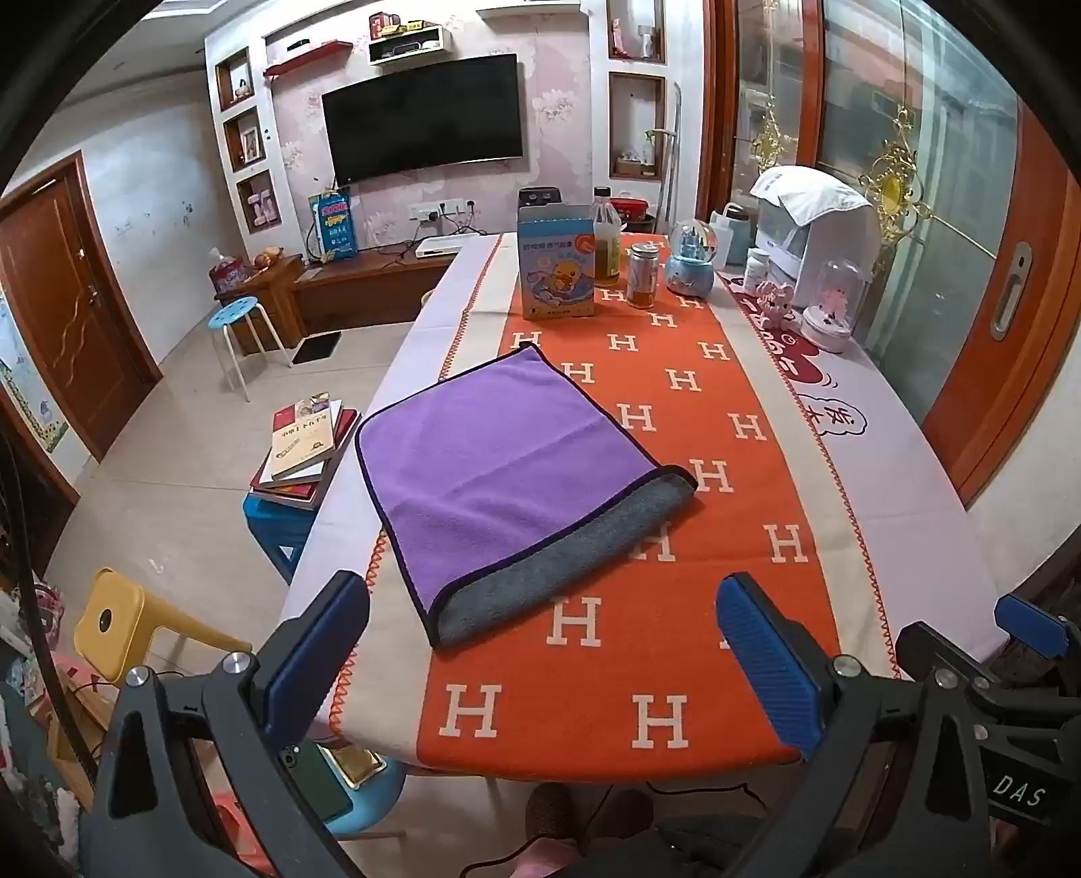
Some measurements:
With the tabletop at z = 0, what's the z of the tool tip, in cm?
22.4 cm
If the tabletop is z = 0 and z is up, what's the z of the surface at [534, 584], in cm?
1.5 cm
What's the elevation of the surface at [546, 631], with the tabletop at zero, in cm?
0.0 cm
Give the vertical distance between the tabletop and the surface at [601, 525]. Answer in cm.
1.8 cm
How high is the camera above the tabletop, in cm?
34.3 cm
